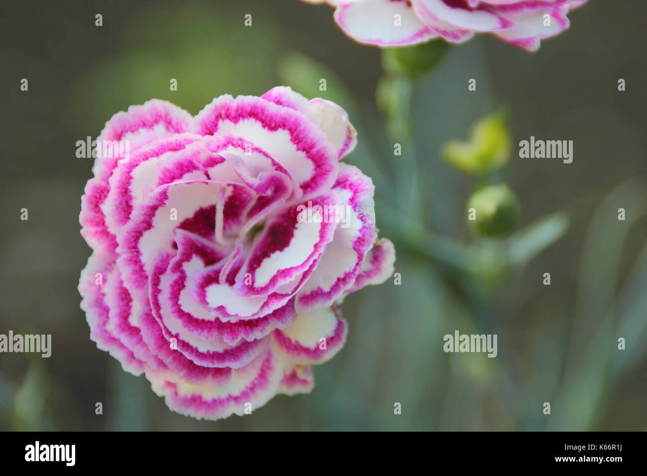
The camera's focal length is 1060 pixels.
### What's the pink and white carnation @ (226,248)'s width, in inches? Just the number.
2.0

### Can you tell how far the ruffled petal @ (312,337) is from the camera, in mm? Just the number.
162

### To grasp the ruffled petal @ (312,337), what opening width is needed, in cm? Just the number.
1.1

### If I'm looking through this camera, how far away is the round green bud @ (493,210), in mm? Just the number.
184

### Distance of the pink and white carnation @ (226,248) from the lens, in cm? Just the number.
16.1

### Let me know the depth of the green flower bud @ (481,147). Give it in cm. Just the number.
19.9

